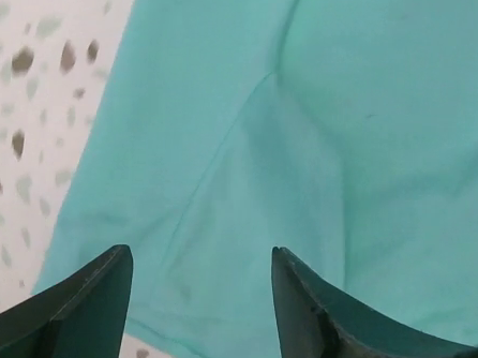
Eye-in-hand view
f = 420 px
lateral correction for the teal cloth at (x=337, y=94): 8.3 cm to the right
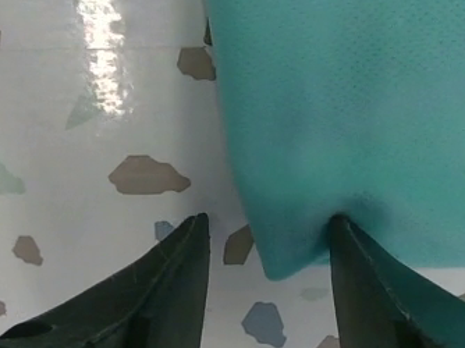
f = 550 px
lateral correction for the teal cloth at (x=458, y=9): 4.3 cm to the right
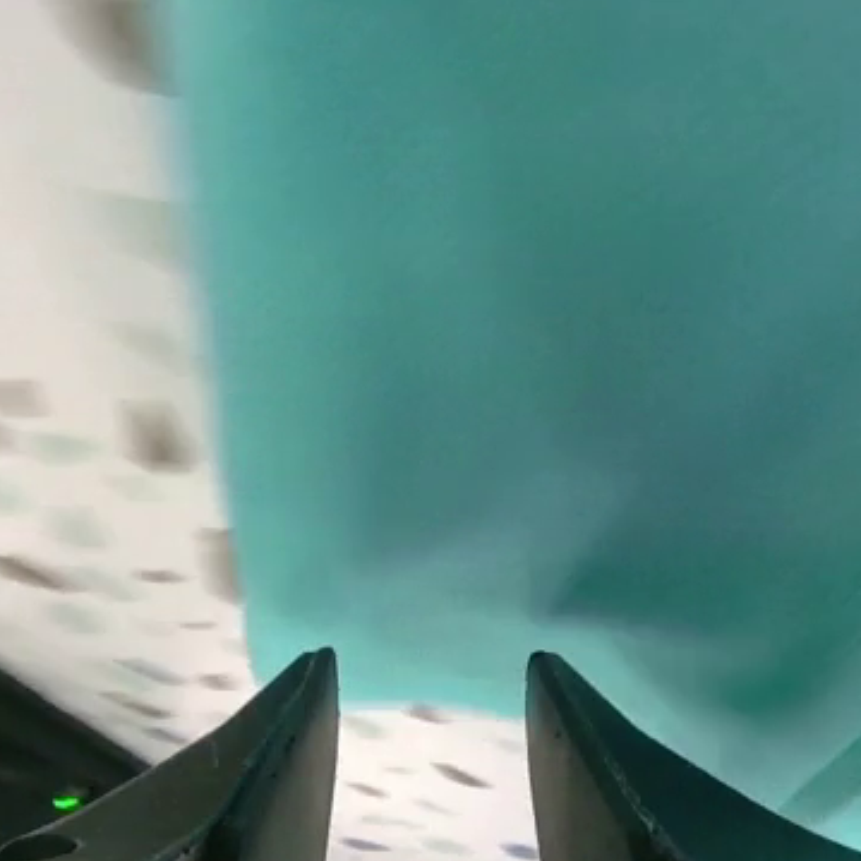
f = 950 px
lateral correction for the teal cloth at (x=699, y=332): 3.1 cm to the right
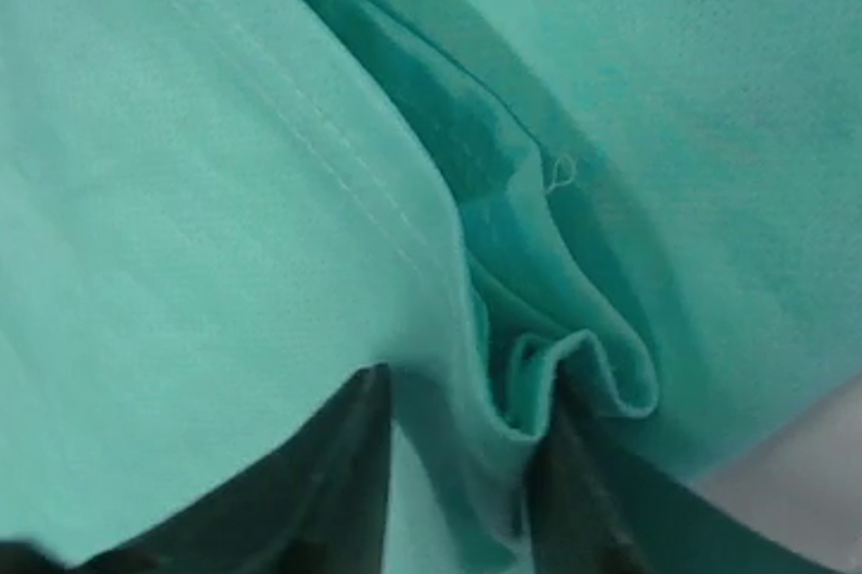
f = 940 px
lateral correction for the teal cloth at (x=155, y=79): 5.0 cm to the left
